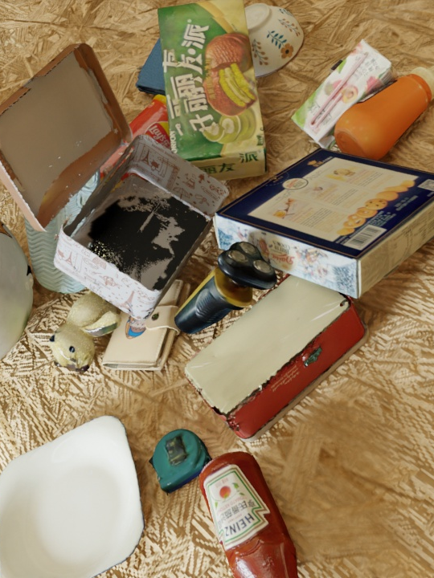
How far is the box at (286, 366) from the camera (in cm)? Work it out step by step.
Endpoints: (212, 409), (341, 293)
Real size ≈ 16.8 cm
Apparent size = √((341 - 212)² + (409 - 293)²) = 173 px
Focal length ≈ 740 px
Distance = focal length × real size / apparent size = 740 × 16.8 / 173 = 71.9 cm
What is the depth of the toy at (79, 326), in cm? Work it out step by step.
Endpoints: (106, 301), (60, 367)
Real size ≈ 9.4 cm
Apparent size = √((106 - 60)² + (367 - 301)²) = 80 px
Distance = focal length × real size / apparent size = 740 × 9.4 / 80 = 87.0 cm
